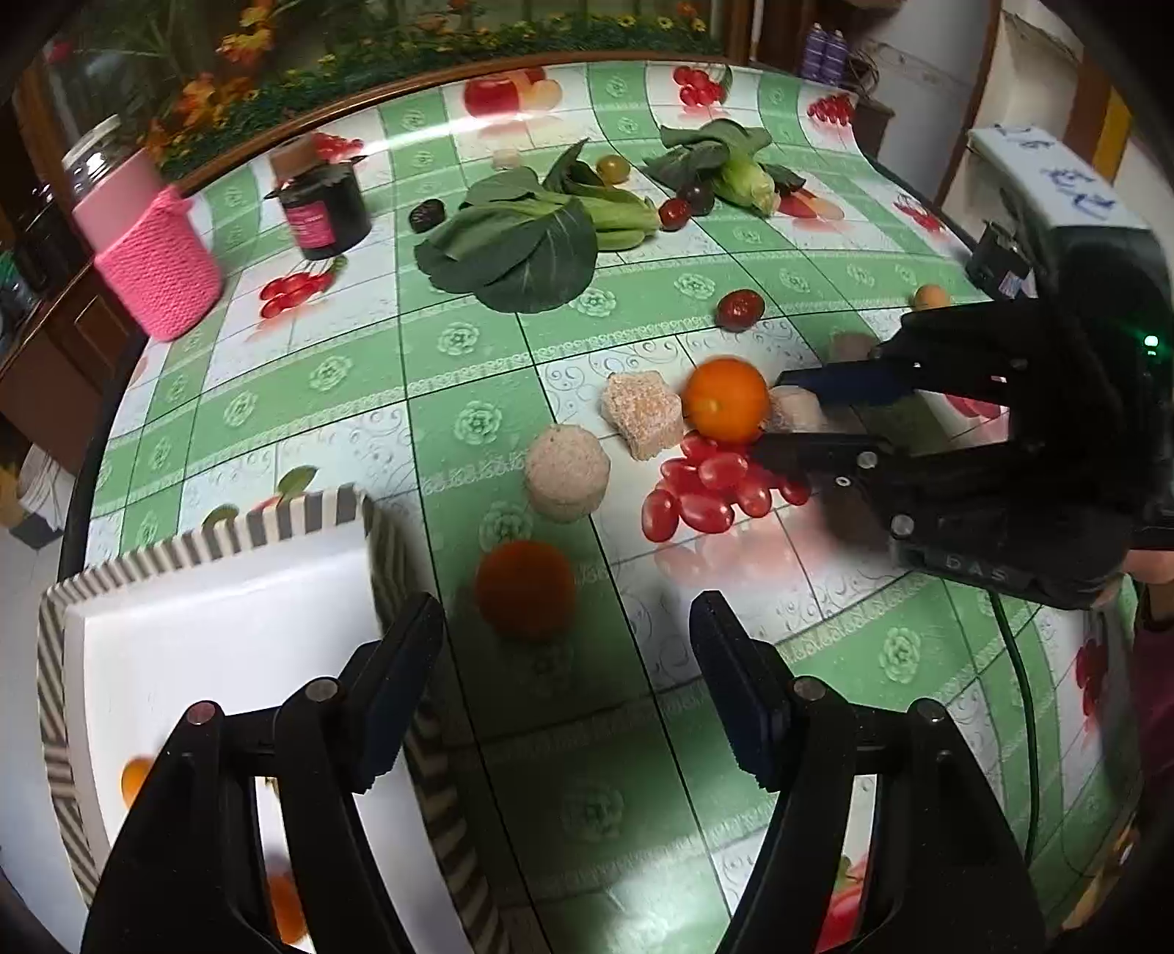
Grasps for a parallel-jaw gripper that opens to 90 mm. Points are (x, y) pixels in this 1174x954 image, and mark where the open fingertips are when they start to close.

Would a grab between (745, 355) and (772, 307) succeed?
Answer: No

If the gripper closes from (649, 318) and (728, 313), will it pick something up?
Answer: No

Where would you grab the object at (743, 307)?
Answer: [[710, 298], [769, 342]]

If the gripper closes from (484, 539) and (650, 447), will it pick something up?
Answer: No

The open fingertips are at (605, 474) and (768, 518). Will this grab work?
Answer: No

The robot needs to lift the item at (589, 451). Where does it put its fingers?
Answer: [[497, 487], [638, 480]]

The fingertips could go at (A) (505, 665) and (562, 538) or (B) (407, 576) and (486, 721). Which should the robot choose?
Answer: A

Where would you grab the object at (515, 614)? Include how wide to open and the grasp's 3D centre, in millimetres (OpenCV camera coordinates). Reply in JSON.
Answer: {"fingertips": [[464, 548], [602, 649]], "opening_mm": 57, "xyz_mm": [-11, 38, 142]}

